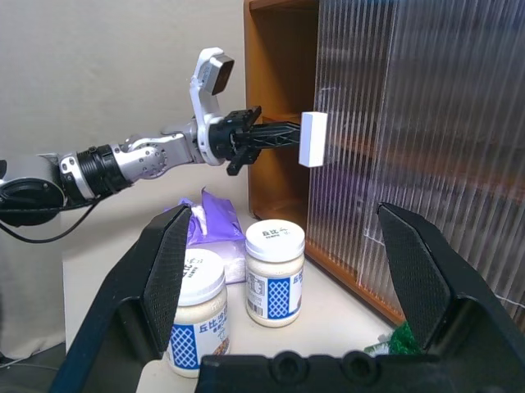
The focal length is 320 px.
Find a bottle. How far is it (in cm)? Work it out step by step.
Position in the image: (274, 241)
Endpoints: (275, 219), (275, 327)
Size in pixels = 327 - 219 = 108 px
True size ~ 10.2 cm
Distance from the camera = focal length * true size / size in pixels = 320 * 10.2 / 108 = 30.2 cm
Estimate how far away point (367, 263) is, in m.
0.313
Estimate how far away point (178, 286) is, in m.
0.092
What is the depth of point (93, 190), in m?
0.367
